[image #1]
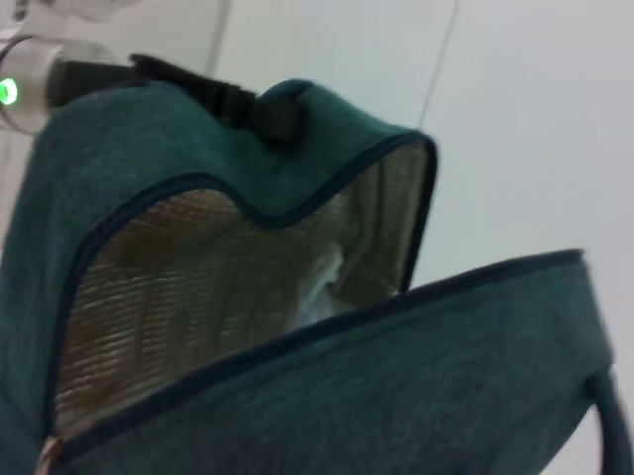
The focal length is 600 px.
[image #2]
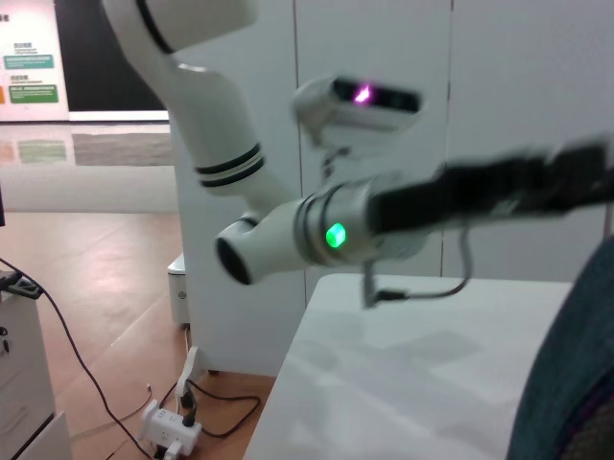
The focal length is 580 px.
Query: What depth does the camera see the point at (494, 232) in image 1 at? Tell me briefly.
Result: 56.5 cm or so.
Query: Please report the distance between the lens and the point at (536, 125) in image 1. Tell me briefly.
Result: Estimated at 54.2 cm.
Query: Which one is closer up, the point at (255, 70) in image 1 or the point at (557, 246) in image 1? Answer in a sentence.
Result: It's the point at (557, 246) in image 1.
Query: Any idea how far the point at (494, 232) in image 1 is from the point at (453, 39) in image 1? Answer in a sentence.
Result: It comes to 22.1 cm.
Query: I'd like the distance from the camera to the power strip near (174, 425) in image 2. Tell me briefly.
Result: Roughly 146.0 cm from the viewpoint.
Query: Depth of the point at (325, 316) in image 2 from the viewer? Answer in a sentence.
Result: I'd estimate 60.5 cm.
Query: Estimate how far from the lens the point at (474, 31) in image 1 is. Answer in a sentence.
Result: It's 61.8 cm away.
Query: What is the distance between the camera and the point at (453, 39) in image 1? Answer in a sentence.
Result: Its depth is about 64.1 cm.
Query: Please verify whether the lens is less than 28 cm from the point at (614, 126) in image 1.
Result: No
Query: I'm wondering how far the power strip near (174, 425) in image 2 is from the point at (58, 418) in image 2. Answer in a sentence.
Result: That's roughly 27.1 cm.
